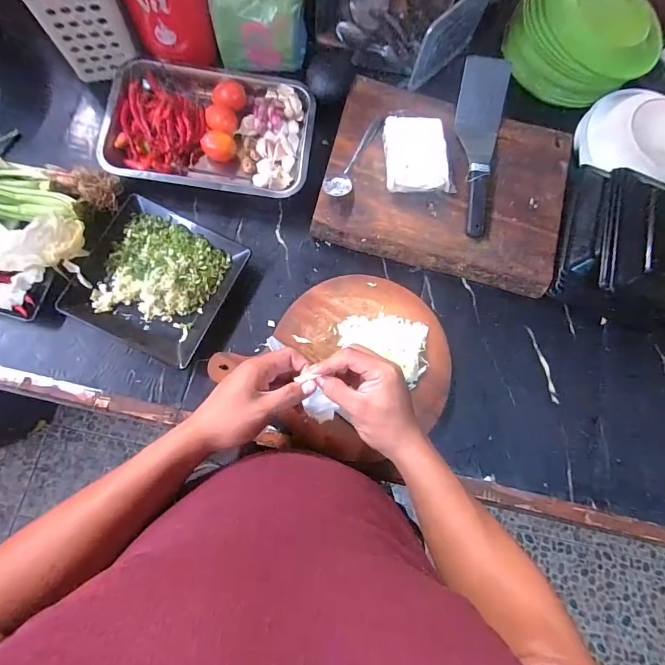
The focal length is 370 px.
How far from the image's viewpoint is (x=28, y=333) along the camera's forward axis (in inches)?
19.85

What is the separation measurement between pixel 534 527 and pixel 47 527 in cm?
143.8

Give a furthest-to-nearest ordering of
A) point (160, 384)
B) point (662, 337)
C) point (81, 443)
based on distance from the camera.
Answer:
point (81, 443) → point (662, 337) → point (160, 384)

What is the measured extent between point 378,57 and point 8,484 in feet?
5.247

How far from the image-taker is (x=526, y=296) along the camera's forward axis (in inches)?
22.44

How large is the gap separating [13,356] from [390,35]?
2.402 ft

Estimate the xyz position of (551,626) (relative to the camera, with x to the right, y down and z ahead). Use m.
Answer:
(0.192, 0.258, 0.324)

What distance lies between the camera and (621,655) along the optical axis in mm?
1220

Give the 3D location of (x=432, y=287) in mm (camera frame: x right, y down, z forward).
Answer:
(155, -69, 574)

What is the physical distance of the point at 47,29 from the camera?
1.651 feet

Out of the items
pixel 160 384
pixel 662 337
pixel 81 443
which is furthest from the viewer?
pixel 81 443

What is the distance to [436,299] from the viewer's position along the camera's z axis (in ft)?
1.880

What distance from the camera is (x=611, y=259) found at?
51.6 cm

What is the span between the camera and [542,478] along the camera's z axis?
20.81 inches

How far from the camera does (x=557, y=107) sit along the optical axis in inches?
26.30

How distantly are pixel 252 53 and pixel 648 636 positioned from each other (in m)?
1.990

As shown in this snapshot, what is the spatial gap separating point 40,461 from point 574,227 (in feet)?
5.234

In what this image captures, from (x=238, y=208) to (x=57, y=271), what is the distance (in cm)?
26.2

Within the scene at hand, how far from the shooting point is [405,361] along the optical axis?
516 millimetres

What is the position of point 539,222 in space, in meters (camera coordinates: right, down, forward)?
(0.318, -0.169, 0.569)

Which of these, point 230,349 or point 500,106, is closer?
point 230,349

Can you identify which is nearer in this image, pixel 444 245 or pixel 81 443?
pixel 444 245

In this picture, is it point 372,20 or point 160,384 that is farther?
point 372,20
